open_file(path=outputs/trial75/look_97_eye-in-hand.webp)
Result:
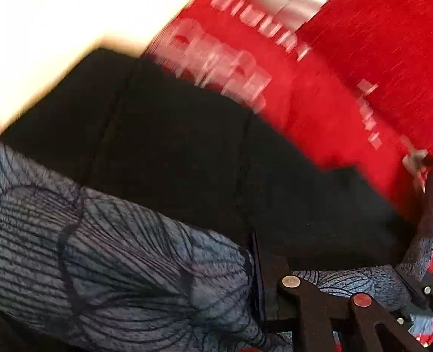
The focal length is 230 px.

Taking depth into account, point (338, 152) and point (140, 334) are 318 millimetres apart.
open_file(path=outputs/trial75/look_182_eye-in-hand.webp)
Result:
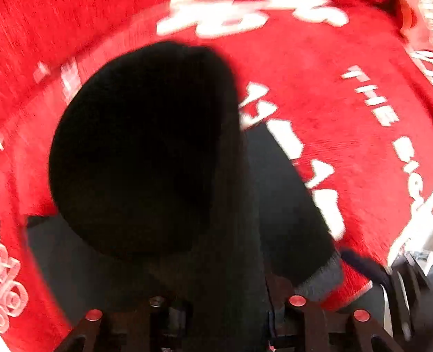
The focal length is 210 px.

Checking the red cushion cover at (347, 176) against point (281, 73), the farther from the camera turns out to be point (281, 73).
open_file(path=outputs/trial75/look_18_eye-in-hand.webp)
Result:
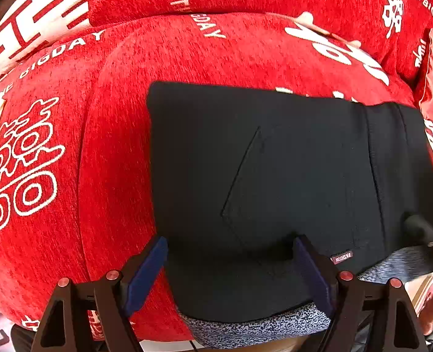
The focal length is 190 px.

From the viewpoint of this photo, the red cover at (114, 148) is 174 millimetres away.
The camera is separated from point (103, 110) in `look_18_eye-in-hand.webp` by 190 millimetres.
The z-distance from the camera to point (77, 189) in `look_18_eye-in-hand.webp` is 169 millimetres.
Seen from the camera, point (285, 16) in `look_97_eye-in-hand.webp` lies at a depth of 335 millimetres.
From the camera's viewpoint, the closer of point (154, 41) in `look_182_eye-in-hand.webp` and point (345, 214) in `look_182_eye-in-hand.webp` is point (345, 214) in `look_182_eye-in-hand.webp`.
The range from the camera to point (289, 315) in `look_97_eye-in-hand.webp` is 65 millimetres.
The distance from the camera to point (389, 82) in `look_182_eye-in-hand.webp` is 251 millimetres.
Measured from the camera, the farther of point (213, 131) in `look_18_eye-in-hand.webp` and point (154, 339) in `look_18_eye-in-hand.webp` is point (154, 339) in `look_18_eye-in-hand.webp`.
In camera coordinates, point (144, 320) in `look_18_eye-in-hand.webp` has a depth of 143 millimetres.
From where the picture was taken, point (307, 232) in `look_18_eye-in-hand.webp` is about 111 millimetres away.
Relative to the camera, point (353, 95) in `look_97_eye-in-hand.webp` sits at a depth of 395 millimetres.
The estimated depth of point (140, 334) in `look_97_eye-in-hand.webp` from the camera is 65 millimetres.
